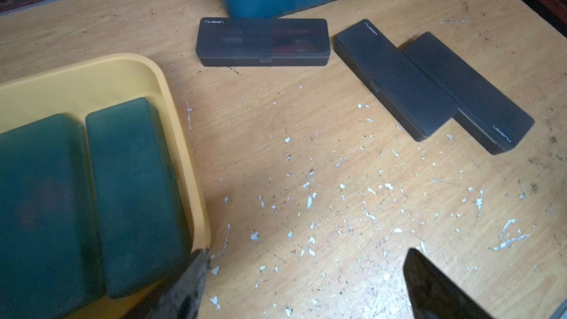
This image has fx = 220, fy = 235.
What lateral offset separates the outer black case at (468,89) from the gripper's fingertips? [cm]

24.2 cm to the right

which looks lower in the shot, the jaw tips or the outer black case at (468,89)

the jaw tips

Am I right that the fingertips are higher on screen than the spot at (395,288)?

yes

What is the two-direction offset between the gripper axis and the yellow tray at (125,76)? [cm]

20.7 cm to the left, 3.3 cm up

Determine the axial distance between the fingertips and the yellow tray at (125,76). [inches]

7.7 in

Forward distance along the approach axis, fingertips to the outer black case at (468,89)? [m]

0.245 m

